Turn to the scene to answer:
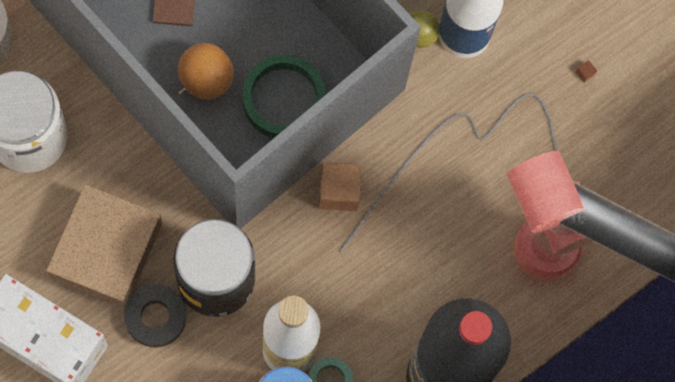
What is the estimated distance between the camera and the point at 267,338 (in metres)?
2.002

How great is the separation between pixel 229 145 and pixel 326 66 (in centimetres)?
14.8

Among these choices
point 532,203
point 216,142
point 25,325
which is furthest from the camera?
point 216,142

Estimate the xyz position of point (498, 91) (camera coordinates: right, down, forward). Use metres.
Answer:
(0.189, -0.116, 2.230)

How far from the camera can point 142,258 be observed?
2.118 meters

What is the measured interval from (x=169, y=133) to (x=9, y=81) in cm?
18.5

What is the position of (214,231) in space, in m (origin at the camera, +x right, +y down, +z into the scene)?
(-0.132, 0.044, 2.046)

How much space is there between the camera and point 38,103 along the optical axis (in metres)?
2.076

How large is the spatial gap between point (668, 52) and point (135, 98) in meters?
0.635

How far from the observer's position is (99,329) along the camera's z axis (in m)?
2.138

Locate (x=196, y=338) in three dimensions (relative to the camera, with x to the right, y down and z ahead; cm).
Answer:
(-15.9, 16.6, 214.0)

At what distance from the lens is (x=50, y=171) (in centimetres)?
218.2

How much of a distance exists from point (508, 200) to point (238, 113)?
328 millimetres

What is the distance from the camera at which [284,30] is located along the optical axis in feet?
7.330

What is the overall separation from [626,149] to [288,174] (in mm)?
404

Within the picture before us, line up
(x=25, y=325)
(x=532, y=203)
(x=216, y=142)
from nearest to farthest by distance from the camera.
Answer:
(x=532, y=203) → (x=25, y=325) → (x=216, y=142)

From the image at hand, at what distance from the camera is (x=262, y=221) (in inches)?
85.74

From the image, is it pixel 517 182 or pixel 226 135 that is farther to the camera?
pixel 226 135

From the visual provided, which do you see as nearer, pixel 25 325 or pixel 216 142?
pixel 25 325

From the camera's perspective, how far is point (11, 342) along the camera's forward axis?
6.749ft

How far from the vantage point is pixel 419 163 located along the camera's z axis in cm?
220.3

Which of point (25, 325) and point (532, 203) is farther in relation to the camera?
point (25, 325)

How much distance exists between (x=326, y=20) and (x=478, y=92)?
0.650 ft
